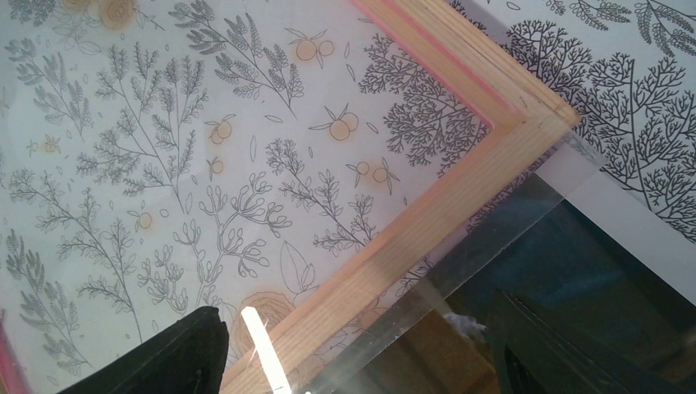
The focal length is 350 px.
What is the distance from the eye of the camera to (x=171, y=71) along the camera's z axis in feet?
0.671

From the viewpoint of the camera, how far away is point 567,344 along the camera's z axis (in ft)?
0.208

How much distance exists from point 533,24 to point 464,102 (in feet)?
0.150

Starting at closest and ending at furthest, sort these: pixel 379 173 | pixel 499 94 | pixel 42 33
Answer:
pixel 499 94 < pixel 379 173 < pixel 42 33

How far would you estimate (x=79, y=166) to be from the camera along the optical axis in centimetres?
21.8

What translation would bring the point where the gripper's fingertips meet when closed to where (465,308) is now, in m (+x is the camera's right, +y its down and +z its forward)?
(0.046, 0.011, 0.049)

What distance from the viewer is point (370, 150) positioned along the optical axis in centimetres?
16.6

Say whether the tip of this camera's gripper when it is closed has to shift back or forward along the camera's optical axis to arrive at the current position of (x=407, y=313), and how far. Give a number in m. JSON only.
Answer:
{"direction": "forward", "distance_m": 0.056}

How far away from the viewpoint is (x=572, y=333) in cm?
6.6

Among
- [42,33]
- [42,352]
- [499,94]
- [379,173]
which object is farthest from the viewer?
[42,33]

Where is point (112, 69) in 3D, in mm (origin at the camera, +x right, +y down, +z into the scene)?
(-149, -82, 218)

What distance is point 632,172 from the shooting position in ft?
0.443

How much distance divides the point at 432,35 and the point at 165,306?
0.618ft

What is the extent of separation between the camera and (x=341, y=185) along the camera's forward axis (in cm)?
16.8

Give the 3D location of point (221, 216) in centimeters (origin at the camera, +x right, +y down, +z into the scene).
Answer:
(-6.8, 0.8, 18.5)

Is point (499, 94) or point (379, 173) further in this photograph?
point (379, 173)

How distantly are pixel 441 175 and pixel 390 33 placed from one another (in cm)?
7.3

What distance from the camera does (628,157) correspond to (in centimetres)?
13.6

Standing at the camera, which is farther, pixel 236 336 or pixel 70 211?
pixel 70 211

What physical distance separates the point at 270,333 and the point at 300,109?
0.112 metres

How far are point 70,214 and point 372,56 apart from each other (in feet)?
0.675

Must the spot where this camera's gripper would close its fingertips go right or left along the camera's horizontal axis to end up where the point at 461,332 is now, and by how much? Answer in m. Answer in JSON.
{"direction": "right", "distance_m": 0.044}

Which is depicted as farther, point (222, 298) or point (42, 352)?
point (42, 352)

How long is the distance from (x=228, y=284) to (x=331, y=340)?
6.1 cm

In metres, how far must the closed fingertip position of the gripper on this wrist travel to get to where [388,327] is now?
0.063

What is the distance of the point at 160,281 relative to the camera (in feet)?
0.631

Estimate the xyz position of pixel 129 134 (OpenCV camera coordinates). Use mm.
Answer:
(-132, -39, 209)
